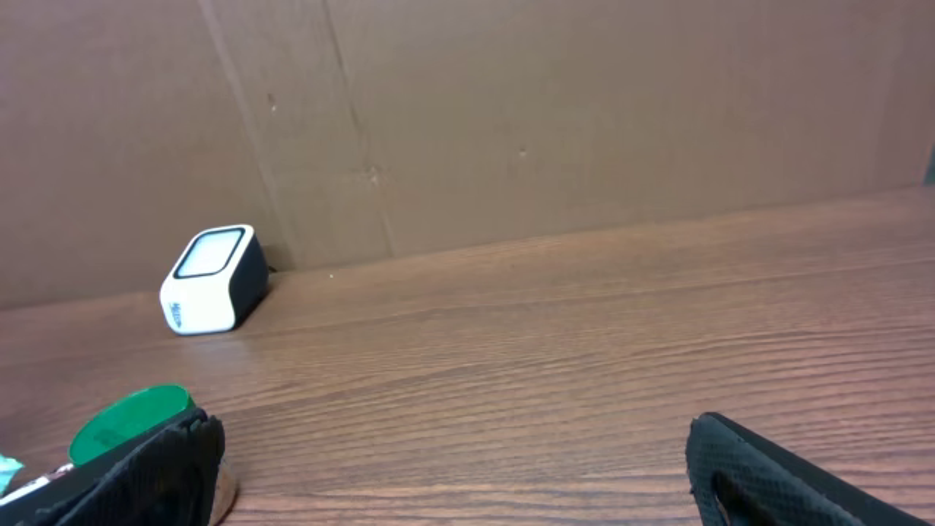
The approach-axis offset between the TCP and the green cap at (154, 403) is 6.3 inches.
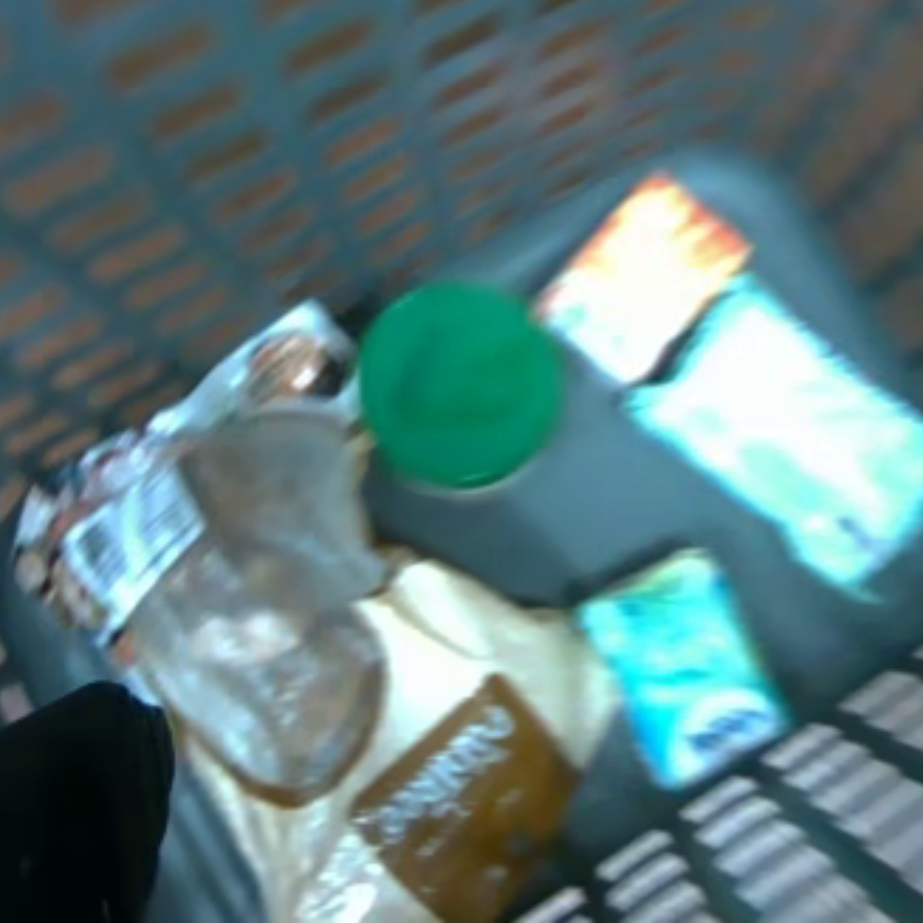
The approach-axis offset between the TCP and the green lid at (461, 388) is 7.8 inches.
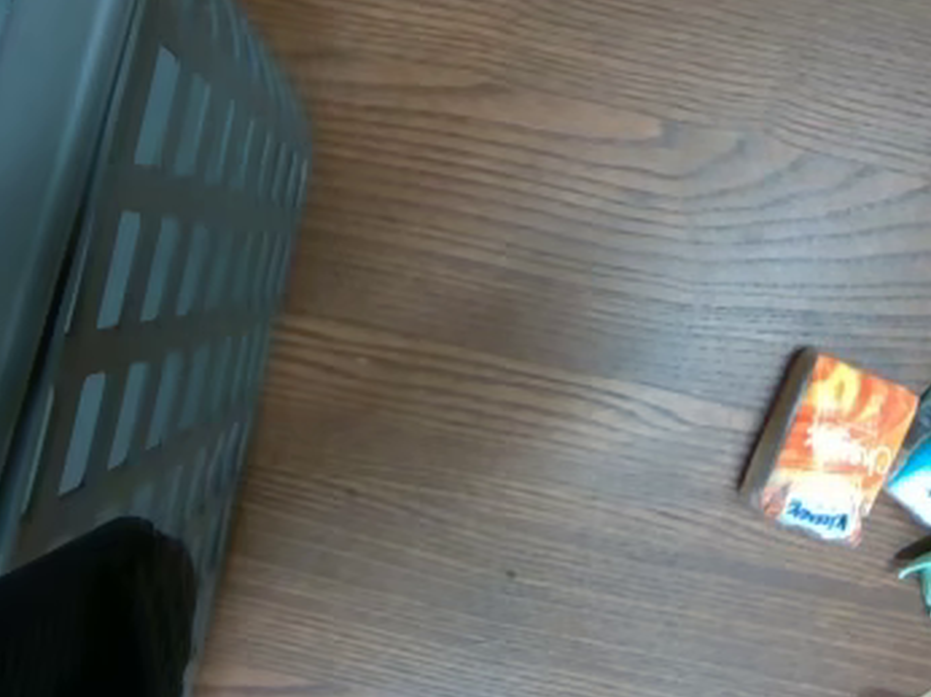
The approach-axis offset between the TCP and the grey plastic basket at (20, 154) is 1.5 inches.
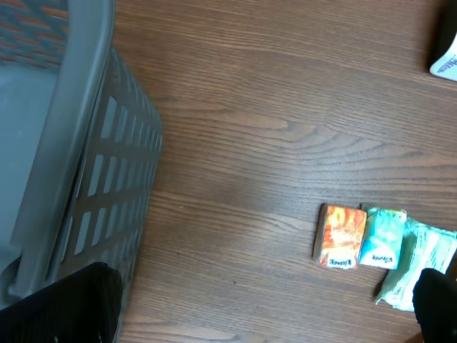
The approach-axis offset between the TCP and the grey plastic basket at (60, 123) is 1.6 inches.
